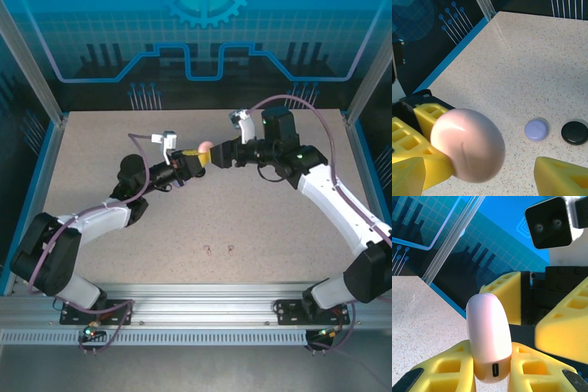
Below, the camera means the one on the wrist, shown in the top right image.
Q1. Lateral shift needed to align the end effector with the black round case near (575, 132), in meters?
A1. 0.192 meters right.

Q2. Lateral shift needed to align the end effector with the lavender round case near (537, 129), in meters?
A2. 0.129 meters right.

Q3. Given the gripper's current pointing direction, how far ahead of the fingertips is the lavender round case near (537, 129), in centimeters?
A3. About 24.1 centimeters.

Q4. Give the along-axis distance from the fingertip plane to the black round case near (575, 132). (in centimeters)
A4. About 20.6 centimeters.

